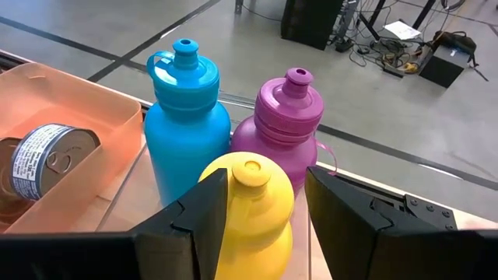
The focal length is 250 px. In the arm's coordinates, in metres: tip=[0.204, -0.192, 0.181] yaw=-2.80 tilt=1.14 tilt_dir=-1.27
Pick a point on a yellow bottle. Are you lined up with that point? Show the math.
Yellow bottle: pixel (248, 210)
Going straight down, the gripper lands at: (272, 180)
Offset right in the image ≈ -0.009 m
Offset up in the image ≈ -0.012 m
Image right, in the arm's axes = (cos(yaw), sin(yaw)) = (cos(-2.80), sin(-2.80)) = (-0.942, -0.335)
Image up, in the arm's axes = (-sin(yaw), cos(yaw)) = (0.335, -0.942)
Move = offset right · image right + offset up · image up = -0.009 · (-0.942, -0.335) + (-0.012) · (0.335, -0.942) = (0.004, 0.014) m
New position = tip + move = (0.204, -0.192) + (0.004, 0.014) = (0.208, -0.178) m
Distance to move = √(0.004² + 0.014²) = 0.015 m
Lined up (within 0.02 m)? 0.015 < 0.02, so yes
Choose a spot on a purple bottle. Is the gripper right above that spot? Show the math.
Purple bottle: pixel (282, 124)
Going straight down, the gripper lands at: (272, 180)
Offset right in the image ≈ 0.013 m
Offset up in the image ≈ 0.061 m
Image right, in the arm's axes = (cos(yaw), sin(yaw)) = (cos(-2.80), sin(-2.80)) = (-0.942, -0.335)
Image up, in the arm's axes = (-sin(yaw), cos(yaw)) = (0.335, -0.942)
Move = offset right · image right + offset up · image up = 0.013 · (-0.942, -0.335) + 0.061 · (0.335, -0.942) = (0.008, -0.062) m
New position = tip + move = (0.204, -0.192) + (0.008, -0.062) = (0.212, -0.254) m
Distance to move = √(0.008² + (-0.062)²) = 0.063 m
Lined up (within 0.02 m)? 0.063 ≥ 0.02, so no
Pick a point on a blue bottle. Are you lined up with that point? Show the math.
Blue bottle: pixel (187, 127)
Going straight down, the gripper lands at: (272, 180)
Offset right in the image ≈ -0.053 m
Offset up in the image ≈ 0.077 m
Image right, in the arm's axes = (cos(yaw), sin(yaw)) = (cos(-2.80), sin(-2.80)) = (-0.942, -0.335)
Image up, in the arm's axes = (-sin(yaw), cos(yaw)) = (0.335, -0.942)
Move = offset right · image right + offset up · image up = -0.053 · (-0.942, -0.335) + 0.077 · (0.335, -0.942) = (0.076, -0.055) m
New position = tip + move = (0.204, -0.192) + (0.076, -0.055) = (0.280, -0.247) m
Distance to move = √(0.076² + (-0.055)²) = 0.094 m
Lined up (within 0.02 m)? 0.094 ≥ 0.02, so no
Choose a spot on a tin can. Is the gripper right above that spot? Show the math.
Tin can: pixel (44, 152)
Going straight down, the gripper lands at: (272, 180)
Offset right in the image ≈ -0.188 m
Offset up in the image ≈ 0.086 m
Image right, in the arm's axes = (cos(yaw), sin(yaw)) = (cos(-2.80), sin(-2.80)) = (-0.942, -0.335)
Image up, in the arm's axes = (-sin(yaw), cos(yaw)) = (0.335, -0.942)
Move = offset right · image right + offset up · image up = -0.188 · (-0.942, -0.335) + 0.086 · (0.335, -0.942) = (0.206, -0.018) m
New position = tip + move = (0.204, -0.192) + (0.206, -0.018) = (0.410, -0.210) m
Distance to move = √(0.206² + (-0.018)²) = 0.207 m
Lined up (within 0.02 m)? 0.207 ≥ 0.02, so no
